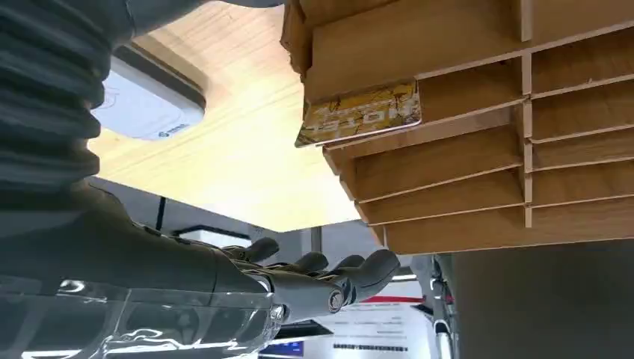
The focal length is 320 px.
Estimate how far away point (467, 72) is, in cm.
16.4
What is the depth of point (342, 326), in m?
7.329
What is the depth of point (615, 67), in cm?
13.5
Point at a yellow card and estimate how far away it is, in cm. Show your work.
Location: (359, 114)
Edge pixels: (302, 124), (420, 102)
Apparent span = √((420 - 302)² + (124 - 102)²) = 120 px
Actual span ≈ 5.3 cm
Depth = focal length × actual span / apparent span = 320 × 5.3 / 120 = 14.1 cm
